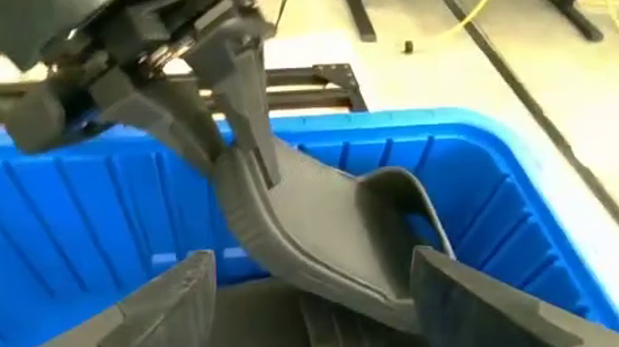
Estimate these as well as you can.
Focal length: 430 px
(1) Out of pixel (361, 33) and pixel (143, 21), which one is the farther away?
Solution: Pixel (361, 33).
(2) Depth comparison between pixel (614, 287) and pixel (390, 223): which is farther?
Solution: Pixel (390, 223).
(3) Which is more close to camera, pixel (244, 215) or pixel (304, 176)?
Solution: Pixel (244, 215).
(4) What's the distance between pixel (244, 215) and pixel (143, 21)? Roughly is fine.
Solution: 98 mm.
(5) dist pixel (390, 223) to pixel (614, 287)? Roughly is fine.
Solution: 135 mm.
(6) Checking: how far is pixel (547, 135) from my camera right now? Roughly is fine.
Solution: 2087 mm.
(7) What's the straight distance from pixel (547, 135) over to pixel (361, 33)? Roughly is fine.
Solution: 1098 mm.
